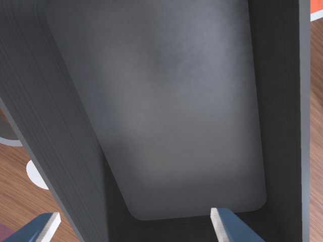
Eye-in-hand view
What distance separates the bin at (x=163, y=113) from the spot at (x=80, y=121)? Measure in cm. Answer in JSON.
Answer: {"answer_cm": 8.9}
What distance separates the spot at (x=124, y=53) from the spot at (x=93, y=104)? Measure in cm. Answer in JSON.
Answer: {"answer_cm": 6.8}
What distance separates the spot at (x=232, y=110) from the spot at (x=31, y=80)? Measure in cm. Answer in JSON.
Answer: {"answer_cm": 18.4}
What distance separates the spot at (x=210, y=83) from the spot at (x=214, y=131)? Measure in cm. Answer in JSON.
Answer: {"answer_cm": 5.4}
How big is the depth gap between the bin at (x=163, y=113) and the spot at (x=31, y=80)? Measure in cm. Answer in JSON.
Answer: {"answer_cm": 5.5}
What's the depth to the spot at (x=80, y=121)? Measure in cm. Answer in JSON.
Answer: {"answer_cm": 21.6}
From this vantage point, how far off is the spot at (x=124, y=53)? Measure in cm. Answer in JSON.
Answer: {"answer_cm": 19.7}
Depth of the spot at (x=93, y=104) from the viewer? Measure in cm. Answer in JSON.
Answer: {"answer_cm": 22.3}
